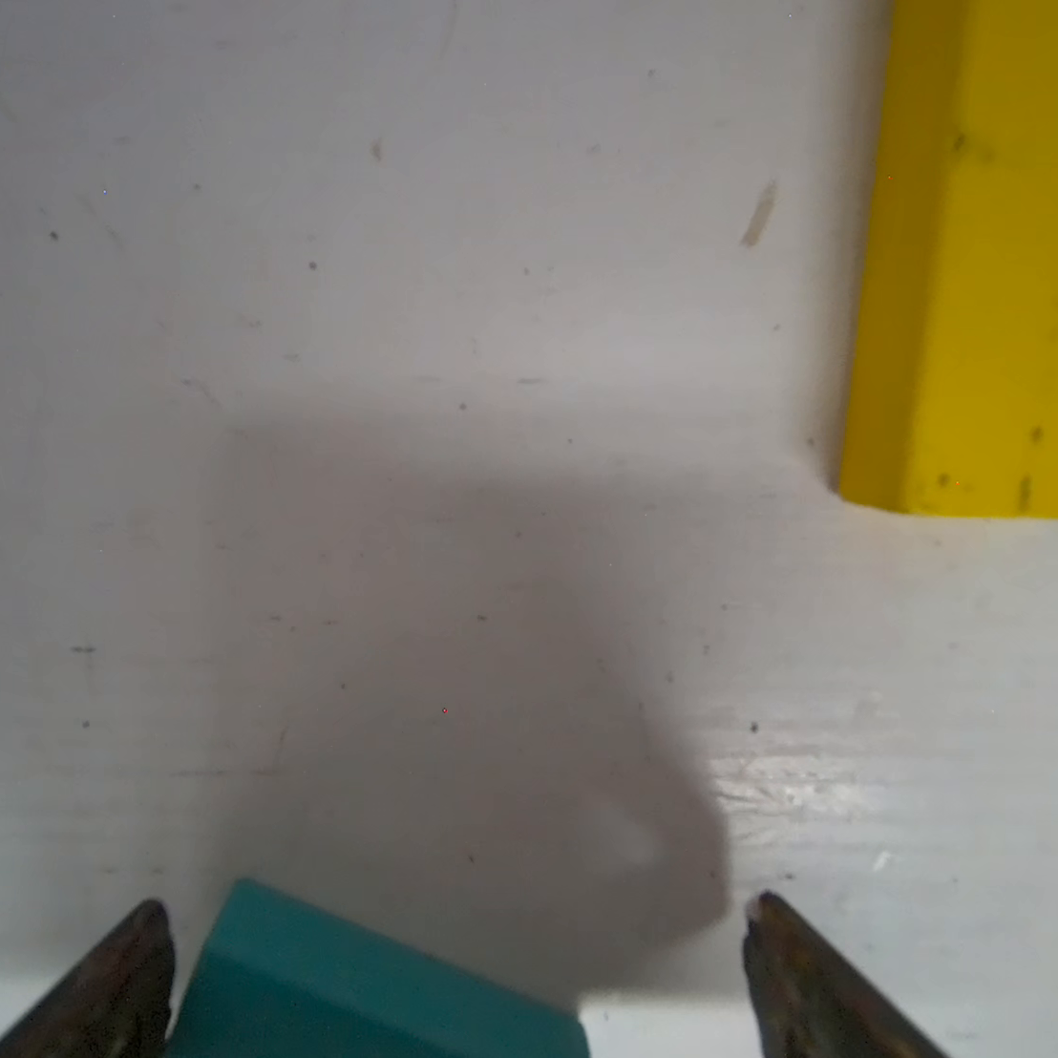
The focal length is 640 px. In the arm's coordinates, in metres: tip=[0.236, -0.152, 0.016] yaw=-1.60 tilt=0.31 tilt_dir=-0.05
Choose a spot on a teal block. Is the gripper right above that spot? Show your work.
Teal block: at (372, 1021)
Going straight down, the gripper lands at: (451, 893)
Gap right in the image ≈ -0.011 m
Gap up in the image ≈ -0.008 m
Image right, in the arm's axes = (cos(yaw), sin(yaw)) = (cos(-1.60), sin(-1.60)) = (-0.029, -1.000)
Image up, in the arm's axes = (-sin(yaw), cos(yaw)) = (1.000, -0.029)
Move = gap right × image right + gap up × image up = -0.011 × (-0.029, -1.000) + (-0.008) × (1.000, -0.029) = (-0.008, 0.011) m
Goal = tip + move = (0.236, -0.152) + (-0.008, 0.011) = (0.228, -0.141) m
Distance to move = √((-0.008)² + 0.011²) = 0.014 m
Lined up (within 0.02 m)? 0.014 < 0.02, so yes
